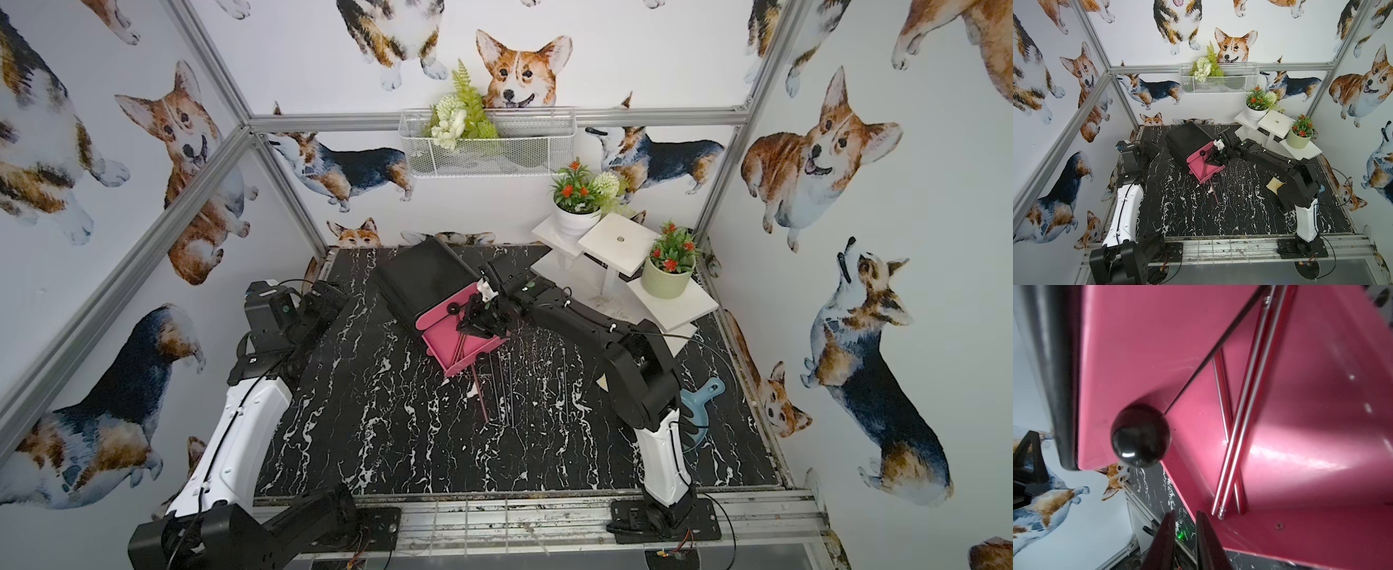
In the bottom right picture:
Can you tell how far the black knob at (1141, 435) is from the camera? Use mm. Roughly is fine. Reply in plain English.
It's roughly 70 mm from the lens.

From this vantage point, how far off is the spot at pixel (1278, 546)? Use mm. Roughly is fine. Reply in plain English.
The depth is 115 mm.

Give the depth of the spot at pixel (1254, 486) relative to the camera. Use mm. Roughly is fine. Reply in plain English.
Approximately 149 mm.

